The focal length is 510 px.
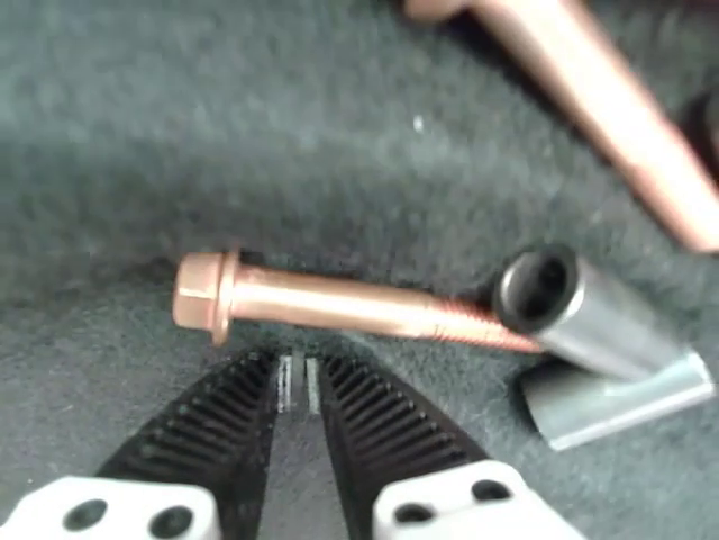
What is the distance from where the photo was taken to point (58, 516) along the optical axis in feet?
0.230

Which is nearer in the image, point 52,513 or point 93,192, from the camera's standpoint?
point 52,513

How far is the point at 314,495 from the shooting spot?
0.475 ft

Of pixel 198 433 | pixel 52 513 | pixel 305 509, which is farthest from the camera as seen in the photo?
pixel 305 509

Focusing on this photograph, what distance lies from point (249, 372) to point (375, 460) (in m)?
0.035

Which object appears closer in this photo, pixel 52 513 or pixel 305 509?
pixel 52 513

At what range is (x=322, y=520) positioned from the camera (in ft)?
0.490

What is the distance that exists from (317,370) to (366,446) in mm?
30

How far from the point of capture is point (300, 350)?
12.3cm

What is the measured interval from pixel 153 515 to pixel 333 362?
0.053m

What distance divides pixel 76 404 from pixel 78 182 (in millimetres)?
62

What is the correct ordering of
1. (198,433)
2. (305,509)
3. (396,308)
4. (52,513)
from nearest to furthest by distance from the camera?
(52,513) → (198,433) → (396,308) → (305,509)

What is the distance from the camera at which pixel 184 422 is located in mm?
94

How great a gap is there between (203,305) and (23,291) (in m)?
0.044

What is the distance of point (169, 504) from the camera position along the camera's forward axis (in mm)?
72

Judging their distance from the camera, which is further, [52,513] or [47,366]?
[47,366]

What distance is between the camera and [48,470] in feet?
0.483

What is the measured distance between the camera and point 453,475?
81 mm

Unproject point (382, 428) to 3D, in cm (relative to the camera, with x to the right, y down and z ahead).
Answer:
(0.6, 3.2, 9.8)

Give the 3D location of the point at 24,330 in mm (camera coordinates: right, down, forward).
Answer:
(-77, 16, 121)

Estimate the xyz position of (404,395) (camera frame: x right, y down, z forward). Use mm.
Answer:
(11, 27, 105)

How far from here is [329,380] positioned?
0.364ft

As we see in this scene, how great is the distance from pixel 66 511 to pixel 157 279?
5.2 centimetres
